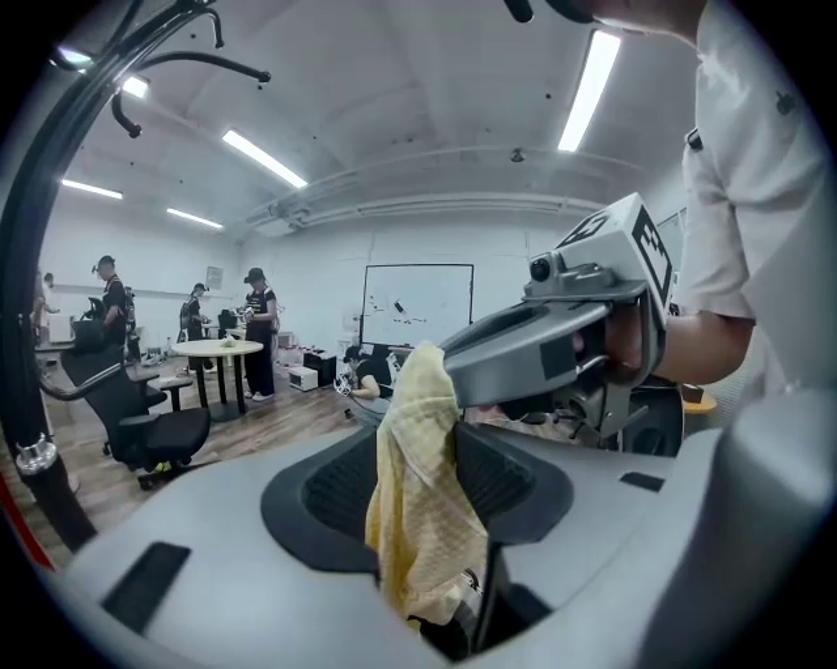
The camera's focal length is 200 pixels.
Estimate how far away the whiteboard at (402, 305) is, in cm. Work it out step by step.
True size: about 118.6 cm
Edge pixels: (364, 305), (471, 305)
Size in the image = 471 - 364 = 107 px
Depth = focal length * true size / size in the image = 200 * 118.6 / 107 = 221.7 cm
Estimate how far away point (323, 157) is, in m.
2.31
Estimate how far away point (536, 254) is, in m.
2.53
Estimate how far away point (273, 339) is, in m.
2.21
